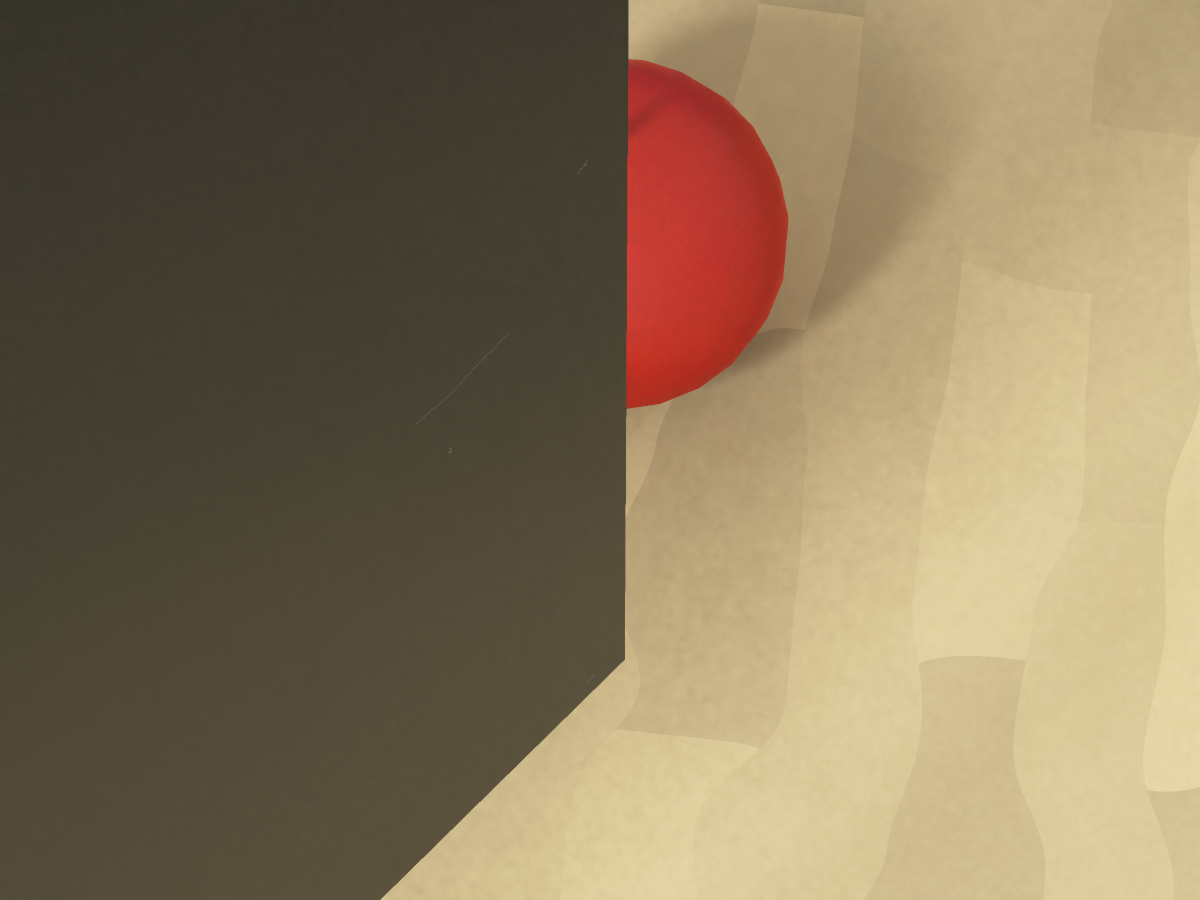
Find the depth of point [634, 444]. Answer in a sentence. Its depth is about 60.4 centimetres.
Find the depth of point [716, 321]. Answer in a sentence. Its depth is about 57.1 centimetres.
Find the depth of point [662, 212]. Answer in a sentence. Its depth is about 56.2 centimetres.
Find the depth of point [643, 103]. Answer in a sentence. Its depth is about 57.1 centimetres.
